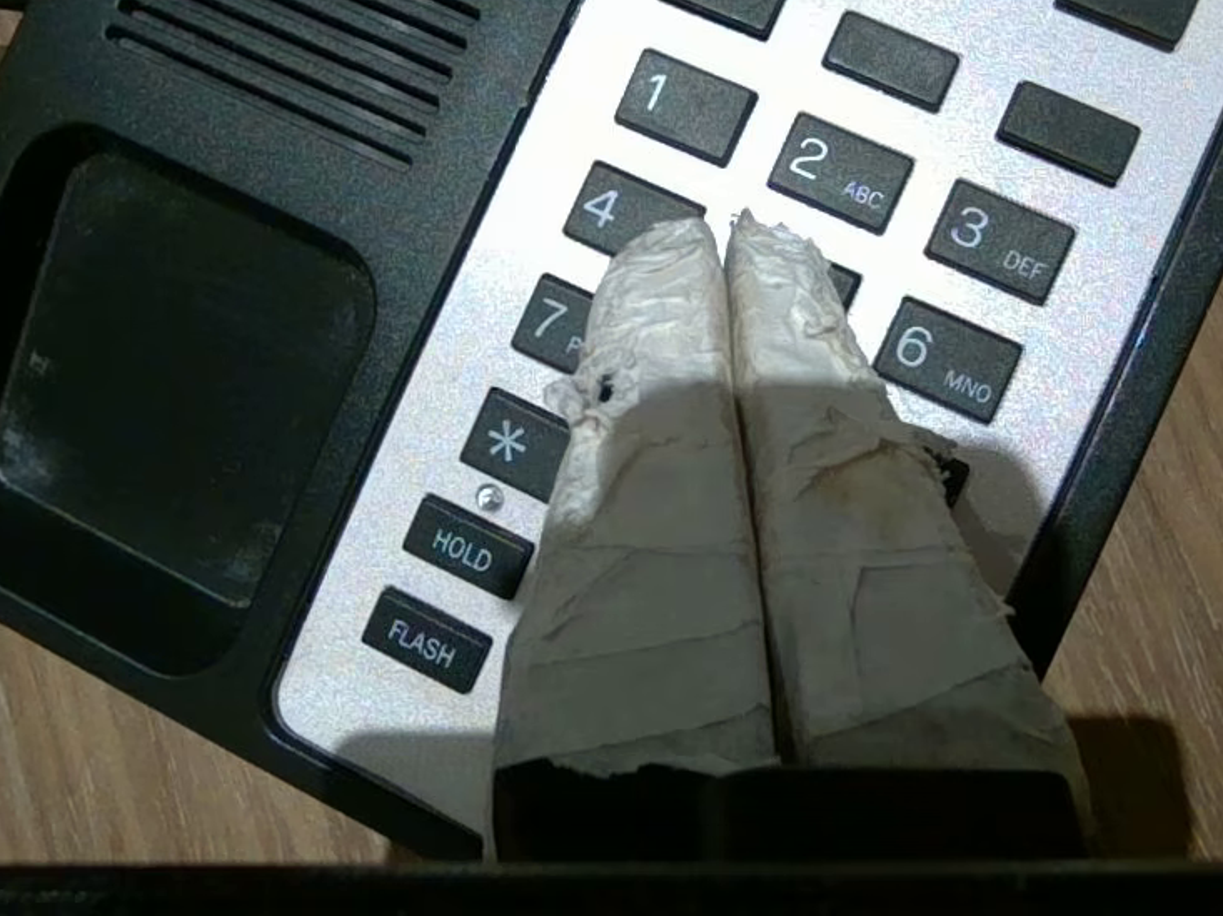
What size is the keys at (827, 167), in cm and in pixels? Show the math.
Actual size ≈ 1.4 cm
Edges: (783, 149), (898, 198)
Apparent size = √((898 − 783)² + (198 − 149)²) = 125 px
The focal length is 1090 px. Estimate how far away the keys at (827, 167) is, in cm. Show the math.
Distance from the camera = focal length × actual size ÷ apparent size = 1090 × 1.4 ÷ 125 = 12.2 cm
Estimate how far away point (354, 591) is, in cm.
13.2
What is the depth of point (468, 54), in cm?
13.3
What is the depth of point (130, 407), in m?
0.15
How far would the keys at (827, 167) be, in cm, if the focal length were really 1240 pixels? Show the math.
Distance from the camera = focal length × actual size ÷ apparent size = 1240 × 1.4 ÷ 125 = 13.9 cm
